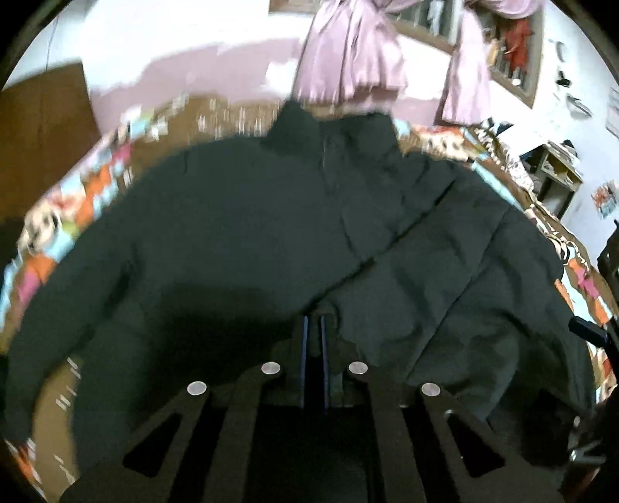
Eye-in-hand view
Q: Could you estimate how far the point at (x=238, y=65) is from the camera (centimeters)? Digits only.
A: 69.3
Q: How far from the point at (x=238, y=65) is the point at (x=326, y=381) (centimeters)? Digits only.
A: 109.6
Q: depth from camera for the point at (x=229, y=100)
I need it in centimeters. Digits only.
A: 80.2
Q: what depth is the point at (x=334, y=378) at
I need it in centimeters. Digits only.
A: 7.2
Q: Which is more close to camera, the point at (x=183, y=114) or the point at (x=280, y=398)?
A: point at (x=280, y=398)
